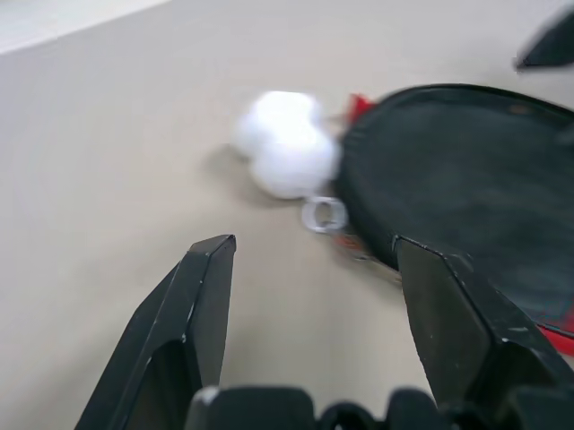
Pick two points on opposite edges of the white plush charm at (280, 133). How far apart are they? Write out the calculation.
Physical span ~ 5.8 cm
Edges: (260, 98), (316, 192)
Apparent span = sqrt((316 - 260)**2 + (192 - 98)**2) = 109 px
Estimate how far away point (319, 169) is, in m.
0.17
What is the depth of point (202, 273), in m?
0.07
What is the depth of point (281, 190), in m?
0.17
